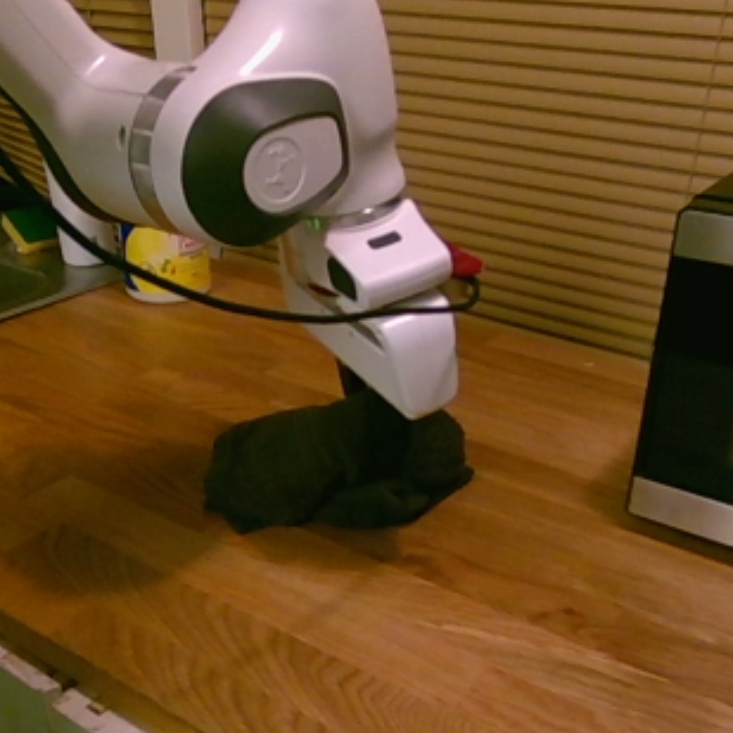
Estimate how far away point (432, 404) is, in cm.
58.5
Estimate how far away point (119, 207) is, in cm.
53.9
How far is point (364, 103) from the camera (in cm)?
53.3
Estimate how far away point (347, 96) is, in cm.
52.6
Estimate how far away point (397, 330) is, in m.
0.56
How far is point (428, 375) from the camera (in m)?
0.57
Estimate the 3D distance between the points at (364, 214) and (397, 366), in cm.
9.4
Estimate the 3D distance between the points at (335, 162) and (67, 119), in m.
0.16
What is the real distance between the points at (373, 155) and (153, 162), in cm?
13.8
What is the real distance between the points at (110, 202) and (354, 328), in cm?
17.3
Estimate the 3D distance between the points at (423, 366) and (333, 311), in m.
0.10
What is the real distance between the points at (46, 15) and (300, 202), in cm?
16.9
